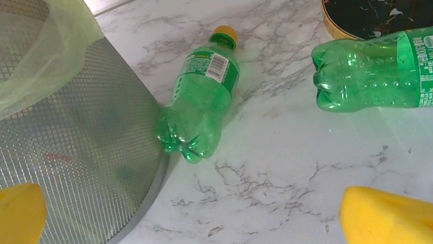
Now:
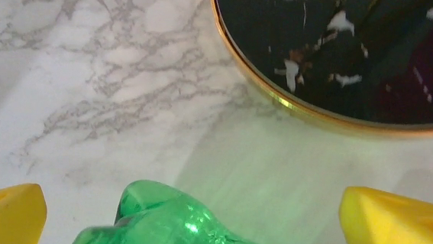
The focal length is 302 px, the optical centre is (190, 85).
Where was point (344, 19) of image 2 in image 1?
[396, 10]
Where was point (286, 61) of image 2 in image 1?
[374, 31]
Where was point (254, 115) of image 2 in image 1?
hidden
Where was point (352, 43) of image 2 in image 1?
[403, 18]
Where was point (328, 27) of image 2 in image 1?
[390, 15]
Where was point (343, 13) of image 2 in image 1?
[395, 8]
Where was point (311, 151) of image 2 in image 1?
hidden
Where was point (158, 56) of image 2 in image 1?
[300, 53]
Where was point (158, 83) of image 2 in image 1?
[304, 64]
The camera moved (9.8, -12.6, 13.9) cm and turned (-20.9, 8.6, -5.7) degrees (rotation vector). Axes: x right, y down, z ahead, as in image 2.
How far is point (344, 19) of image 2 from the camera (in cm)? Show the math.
Same point in image 1: (396, 10)
Lens distortion: small
Corrected for the turn = (396, 10) rotated by (20.9, -8.6, 5.7) degrees = (373, -89)
Parallax in y = -89 - 19 = -108 px
Pixels from centre = -89 - 85 = -174 px
Depth = (focal length · move down - pixels from centre · move ahead) / parallax = (302 · (-12.6) - (-174) · 13.9) / (-108) = (-3805.2 - (-2418.6)) / (-108) = -1386.6 / (-108) = 12.8 cm
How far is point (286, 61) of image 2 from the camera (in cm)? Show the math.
Same point in image 1: (374, 31)
Lens distortion: small
Corrected for the turn = (374, 31) rotated by (20.9, -8.6, 5.7) degrees = (345, -68)
Parallax in y = -68 - 61 = -129 px
Pixels from centre = -68 - 85 = -153 px
Depth = (focal length · move down - pixels from centre · move ahead) / parallax = (302 · (-12.6) - (-153) · 13.9) / (-129) = (-3805.2 - (-2126.7)) / (-129) = -1678.5 / (-129) = 13.0 cm
